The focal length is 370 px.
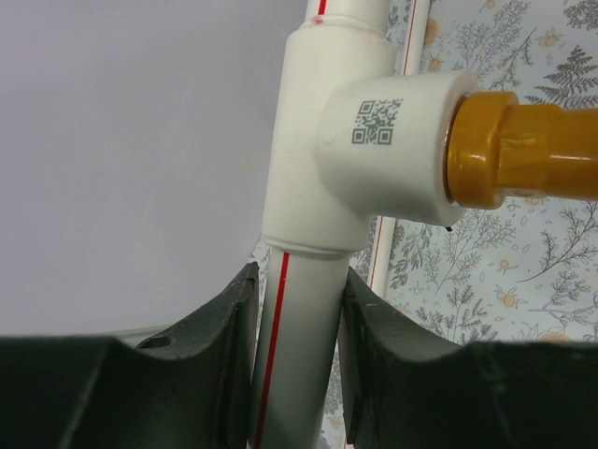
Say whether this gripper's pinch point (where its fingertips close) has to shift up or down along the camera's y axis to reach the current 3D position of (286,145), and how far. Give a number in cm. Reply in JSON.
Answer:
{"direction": "up", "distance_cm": 4.3}

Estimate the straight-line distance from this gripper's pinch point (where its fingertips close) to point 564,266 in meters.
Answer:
0.358

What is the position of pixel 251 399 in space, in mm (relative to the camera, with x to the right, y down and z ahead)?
(-17, 55, 116)

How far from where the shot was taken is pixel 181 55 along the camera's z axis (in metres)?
0.459

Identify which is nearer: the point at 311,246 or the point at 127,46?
the point at 311,246

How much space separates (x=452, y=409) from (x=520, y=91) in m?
0.474

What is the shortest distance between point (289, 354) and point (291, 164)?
58 mm

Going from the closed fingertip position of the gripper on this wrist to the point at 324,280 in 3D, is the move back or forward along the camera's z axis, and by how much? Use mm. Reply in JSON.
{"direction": "back", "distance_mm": 38}

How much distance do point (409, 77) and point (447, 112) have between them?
17 millimetres

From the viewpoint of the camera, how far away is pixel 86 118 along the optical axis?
433 mm

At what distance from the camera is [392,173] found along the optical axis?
0.289 feet

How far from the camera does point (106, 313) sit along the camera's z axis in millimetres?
599

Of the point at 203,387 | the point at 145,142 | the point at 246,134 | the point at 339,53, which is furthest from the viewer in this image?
the point at 246,134

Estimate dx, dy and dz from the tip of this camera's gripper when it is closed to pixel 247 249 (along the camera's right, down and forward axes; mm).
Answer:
(-111, 27, 573)

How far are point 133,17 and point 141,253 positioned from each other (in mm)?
335

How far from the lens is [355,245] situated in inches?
4.31

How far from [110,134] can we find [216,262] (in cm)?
30.6

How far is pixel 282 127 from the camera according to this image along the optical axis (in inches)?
4.29

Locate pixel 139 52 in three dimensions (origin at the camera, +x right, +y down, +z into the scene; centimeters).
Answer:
(-19.5, -20.4, 42.9)

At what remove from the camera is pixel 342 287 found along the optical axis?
0.386 feet

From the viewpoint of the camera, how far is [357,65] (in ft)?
0.333

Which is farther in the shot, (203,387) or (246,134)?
(246,134)

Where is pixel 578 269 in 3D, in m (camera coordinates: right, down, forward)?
(0.281, 0.045, 0.371)

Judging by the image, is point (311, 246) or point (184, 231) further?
point (184, 231)

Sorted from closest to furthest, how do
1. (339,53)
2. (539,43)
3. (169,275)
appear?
(339,53) < (539,43) < (169,275)

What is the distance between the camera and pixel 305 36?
0.344 feet

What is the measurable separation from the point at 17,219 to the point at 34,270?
0.083 meters
